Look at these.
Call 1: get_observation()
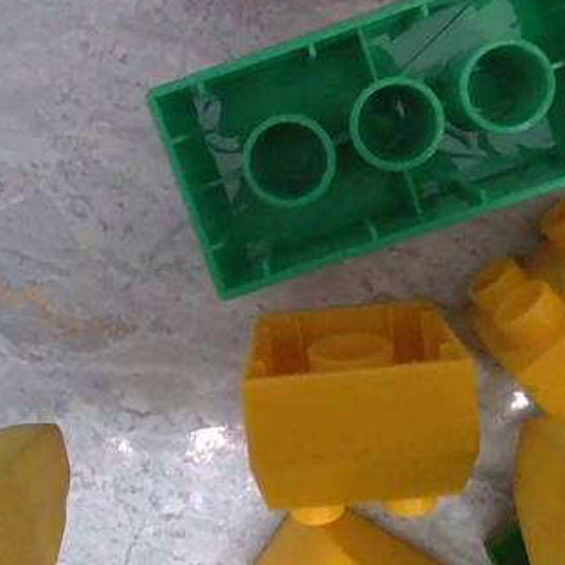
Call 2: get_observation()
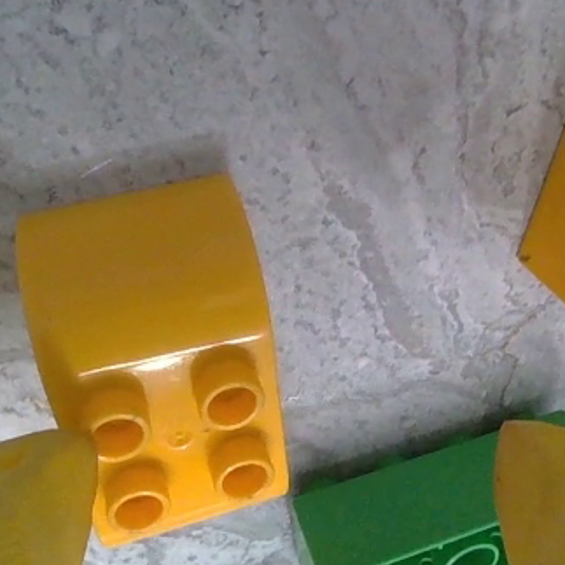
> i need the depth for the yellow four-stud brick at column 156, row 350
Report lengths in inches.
3.5
